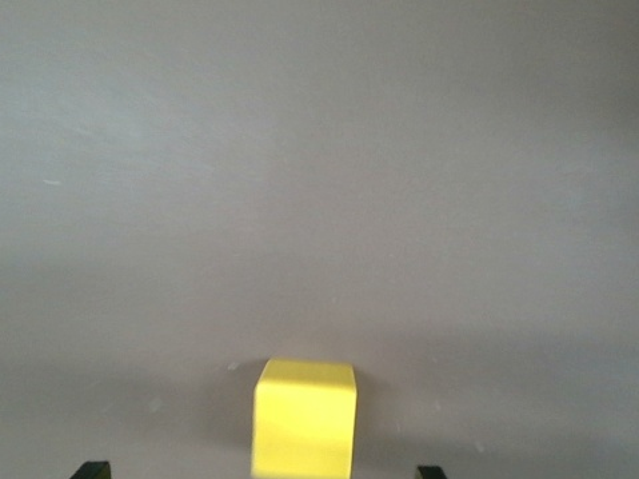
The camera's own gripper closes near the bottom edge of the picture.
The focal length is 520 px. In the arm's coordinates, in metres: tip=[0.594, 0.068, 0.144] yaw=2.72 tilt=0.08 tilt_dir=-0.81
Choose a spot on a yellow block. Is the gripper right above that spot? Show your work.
Yellow block: pixel (306, 400)
Where the gripper would land: (292, 398)
Gap right in the picture: about 0.007 m
Gap up in the picture: about -0.001 m
Picture right, in the arm's axes = (cos(yaw), sin(yaw)) = (cos(2.72), sin(2.72)) = (-0.912, 0.409)
Picture up, in the arm's axes = (-sin(yaw), cos(yaw)) = (-0.409, -0.912)
Move = gap right * picture right + gap up * picture up = 0.007 * (-0.912, 0.409) + (-0.001) * (-0.409, -0.912) = (-0.006, 0.004) m
Target = tip + move = (0.594, 0.068) + (-0.006, 0.004) = (0.588, 0.072) m
Distance to move = sqrt((-0.006)^2 + 0.004^2) = 0.007 m
Lined up (within 0.02 m)? 0.007 < 0.02, so yes
